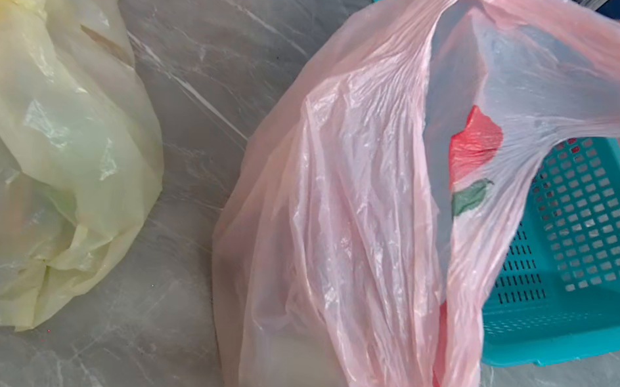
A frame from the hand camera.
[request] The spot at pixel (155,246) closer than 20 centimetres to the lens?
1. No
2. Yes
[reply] 1
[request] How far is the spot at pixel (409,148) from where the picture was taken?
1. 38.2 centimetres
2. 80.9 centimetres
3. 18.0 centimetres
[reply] 3
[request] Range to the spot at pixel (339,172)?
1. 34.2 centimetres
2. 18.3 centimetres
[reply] 2
